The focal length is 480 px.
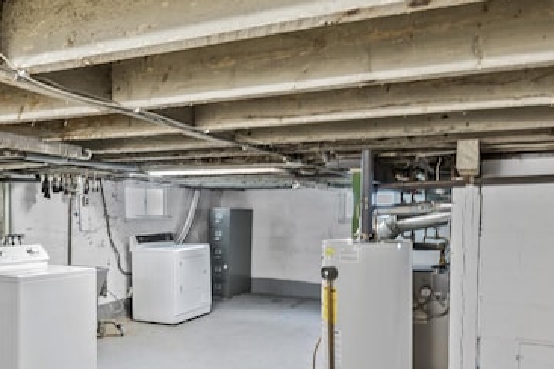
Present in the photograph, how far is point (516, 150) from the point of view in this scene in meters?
2.79

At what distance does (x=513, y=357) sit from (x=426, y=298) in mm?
629

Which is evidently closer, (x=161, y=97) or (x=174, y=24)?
(x=174, y=24)

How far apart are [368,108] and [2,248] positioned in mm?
3496

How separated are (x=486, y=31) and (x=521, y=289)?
214cm

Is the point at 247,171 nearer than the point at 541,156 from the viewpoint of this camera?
No

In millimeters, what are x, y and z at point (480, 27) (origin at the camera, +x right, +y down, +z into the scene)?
(482, -367, 1157)

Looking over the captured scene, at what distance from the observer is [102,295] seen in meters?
5.55

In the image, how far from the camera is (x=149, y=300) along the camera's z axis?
5656 mm

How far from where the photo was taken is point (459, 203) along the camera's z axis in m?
2.94

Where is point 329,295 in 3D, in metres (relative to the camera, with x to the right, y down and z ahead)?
(0.30, 0.64, 2.69)

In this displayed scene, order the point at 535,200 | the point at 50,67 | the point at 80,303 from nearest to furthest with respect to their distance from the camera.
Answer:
the point at 50,67
the point at 535,200
the point at 80,303

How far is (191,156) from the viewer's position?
315cm

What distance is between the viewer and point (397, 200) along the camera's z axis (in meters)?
5.25

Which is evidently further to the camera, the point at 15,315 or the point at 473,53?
the point at 15,315

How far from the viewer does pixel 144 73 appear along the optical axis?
5.21ft

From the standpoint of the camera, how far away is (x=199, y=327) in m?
5.48

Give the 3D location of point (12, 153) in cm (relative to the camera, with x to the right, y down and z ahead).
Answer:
(-151, -17, 275)

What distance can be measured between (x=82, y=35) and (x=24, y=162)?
7.76 ft

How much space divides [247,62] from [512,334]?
94.2 inches

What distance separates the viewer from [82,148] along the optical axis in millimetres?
2706

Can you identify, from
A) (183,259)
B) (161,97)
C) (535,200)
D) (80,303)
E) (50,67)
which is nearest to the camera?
(50,67)

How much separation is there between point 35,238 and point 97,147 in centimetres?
254
